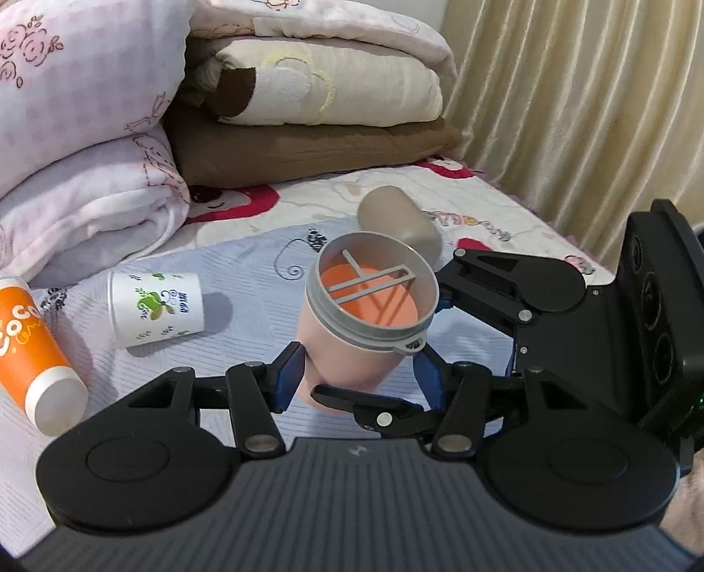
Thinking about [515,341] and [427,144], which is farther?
[427,144]

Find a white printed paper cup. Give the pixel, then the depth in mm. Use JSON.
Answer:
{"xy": [156, 308], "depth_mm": 221}

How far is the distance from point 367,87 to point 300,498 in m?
0.597

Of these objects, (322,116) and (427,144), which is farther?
(427,144)

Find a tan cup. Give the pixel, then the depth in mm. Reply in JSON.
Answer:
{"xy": [396, 220], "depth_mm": 367}

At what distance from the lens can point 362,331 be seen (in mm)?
132

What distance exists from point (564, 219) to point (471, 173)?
0.340 meters

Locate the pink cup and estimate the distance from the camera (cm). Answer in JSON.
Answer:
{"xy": [348, 357], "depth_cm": 14.2}

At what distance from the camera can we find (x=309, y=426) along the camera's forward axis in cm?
22.9

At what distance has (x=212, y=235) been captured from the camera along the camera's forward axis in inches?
15.91

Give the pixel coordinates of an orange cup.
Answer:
[31, 352]

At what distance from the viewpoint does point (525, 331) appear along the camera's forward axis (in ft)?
0.475

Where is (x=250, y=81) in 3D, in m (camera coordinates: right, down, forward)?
(-0.147, -0.265, 0.386)

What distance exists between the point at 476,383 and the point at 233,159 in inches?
18.62

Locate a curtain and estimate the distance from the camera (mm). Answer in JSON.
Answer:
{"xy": [594, 110], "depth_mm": 661}

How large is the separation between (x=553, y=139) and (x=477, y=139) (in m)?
0.338

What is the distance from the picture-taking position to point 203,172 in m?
0.425

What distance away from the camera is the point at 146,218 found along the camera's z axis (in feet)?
1.065

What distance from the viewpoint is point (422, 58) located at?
59.1cm

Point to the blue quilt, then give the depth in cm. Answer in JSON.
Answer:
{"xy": [247, 273], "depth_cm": 34.5}

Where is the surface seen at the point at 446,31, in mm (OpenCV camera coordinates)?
(361, -956, 1018)

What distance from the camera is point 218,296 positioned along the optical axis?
0.310 meters

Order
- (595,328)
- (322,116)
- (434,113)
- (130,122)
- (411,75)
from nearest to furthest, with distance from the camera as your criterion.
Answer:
1. (595,328)
2. (130,122)
3. (322,116)
4. (411,75)
5. (434,113)
